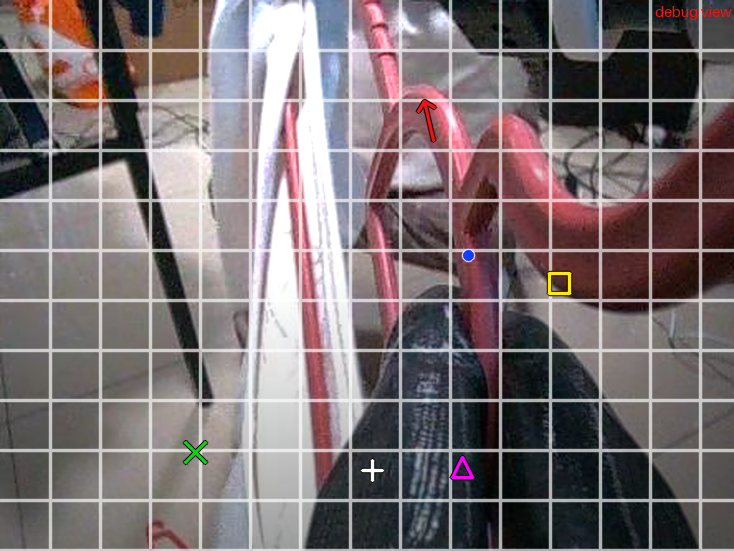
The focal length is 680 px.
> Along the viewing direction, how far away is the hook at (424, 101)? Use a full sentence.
The hook at (424, 101) lies at roughly 99 mm from the camera.
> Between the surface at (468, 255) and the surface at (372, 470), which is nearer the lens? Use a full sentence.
Comparing how far the surface at (372, 470) and the surface at (468, 255) are from the camera, the nearer is the surface at (372, 470).
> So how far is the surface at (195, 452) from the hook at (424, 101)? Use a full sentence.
The 3D distance between the surface at (195, 452) and the hook at (424, 101) comes to 978 mm.
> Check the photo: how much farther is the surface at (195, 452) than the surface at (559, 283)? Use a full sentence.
The offset in depth of the surface at (195, 452) relative to the surface at (559, 283) is 936 mm.
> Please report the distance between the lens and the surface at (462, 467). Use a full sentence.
Measured from the camera, the surface at (462, 467) is 62 mm away.
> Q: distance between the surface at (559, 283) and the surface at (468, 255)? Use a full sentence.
The surface at (559, 283) and the surface at (468, 255) sit about 25 mm from each other.
